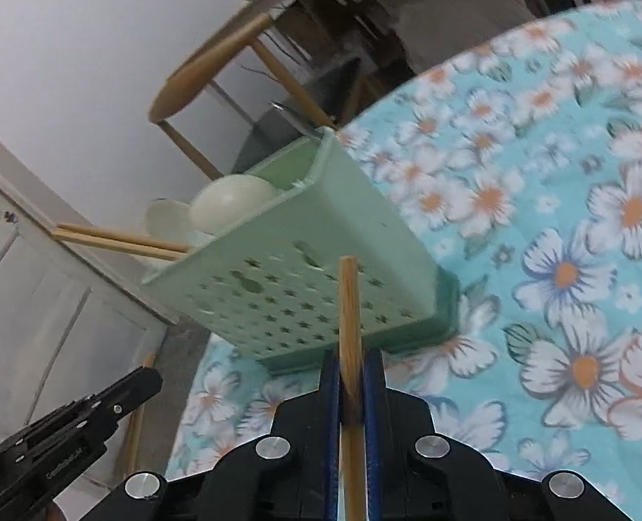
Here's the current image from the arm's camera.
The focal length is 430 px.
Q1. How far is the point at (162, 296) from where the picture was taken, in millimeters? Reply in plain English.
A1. From the viewpoint of this photo, the point at (162, 296) is 311 millimeters away.

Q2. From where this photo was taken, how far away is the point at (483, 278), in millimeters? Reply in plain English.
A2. The z-distance from the camera to the point at (483, 278) is 266 millimeters.

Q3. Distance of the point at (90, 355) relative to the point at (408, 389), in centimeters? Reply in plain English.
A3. The direct distance between the point at (408, 389) and the point at (90, 355) works out to 163.9 centimeters.

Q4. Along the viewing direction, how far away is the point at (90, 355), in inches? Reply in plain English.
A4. Looking through the camera, the point at (90, 355) is about 60.0 inches away.

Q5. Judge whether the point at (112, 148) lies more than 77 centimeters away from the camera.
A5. Yes

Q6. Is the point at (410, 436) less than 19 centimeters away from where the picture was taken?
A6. Yes

